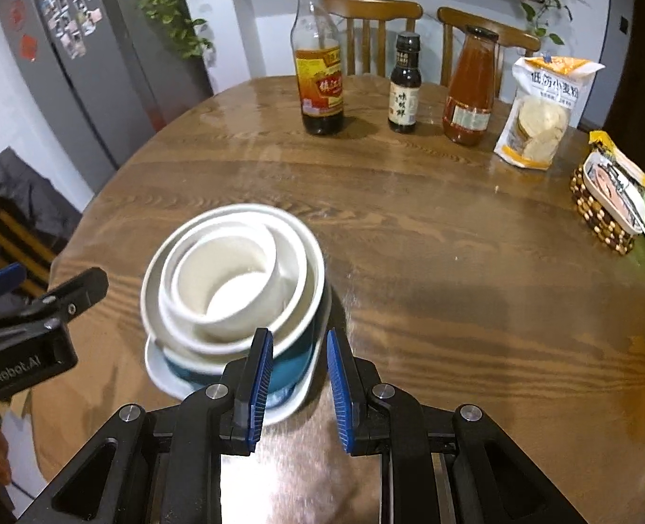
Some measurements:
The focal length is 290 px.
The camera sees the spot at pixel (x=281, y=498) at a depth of seventeen centimetres.
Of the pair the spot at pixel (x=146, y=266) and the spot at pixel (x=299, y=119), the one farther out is the spot at pixel (x=299, y=119).
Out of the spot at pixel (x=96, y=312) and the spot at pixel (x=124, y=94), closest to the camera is the spot at pixel (x=96, y=312).
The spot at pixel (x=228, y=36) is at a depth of ninety-nine centimetres.
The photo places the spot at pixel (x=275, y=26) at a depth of one hundred five centimetres.
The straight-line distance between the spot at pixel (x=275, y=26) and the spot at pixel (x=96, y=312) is one hundred forty-four centimetres.
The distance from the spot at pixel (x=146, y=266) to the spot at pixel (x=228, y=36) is one hundred twenty-seven centimetres.
